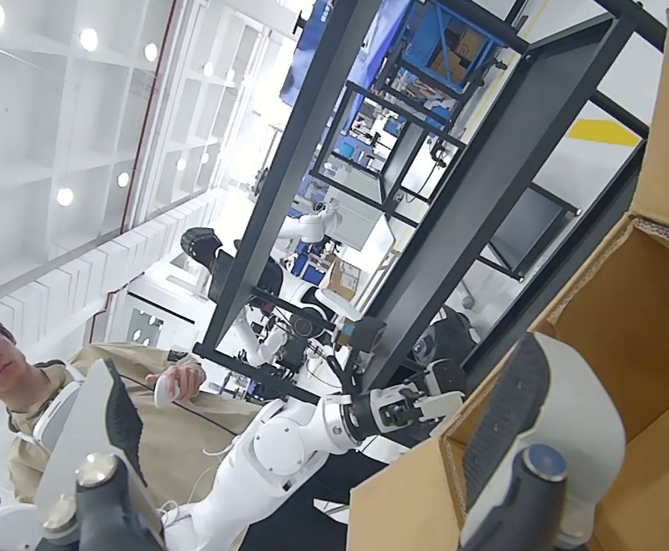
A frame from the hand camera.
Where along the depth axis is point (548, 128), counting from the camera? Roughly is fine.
572 mm.
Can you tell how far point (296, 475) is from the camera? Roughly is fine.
486 mm.
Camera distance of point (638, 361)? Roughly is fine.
305 mm.
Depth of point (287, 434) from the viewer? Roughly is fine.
479 mm.
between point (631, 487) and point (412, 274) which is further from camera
Point (412, 274).
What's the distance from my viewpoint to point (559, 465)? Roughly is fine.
66 mm.
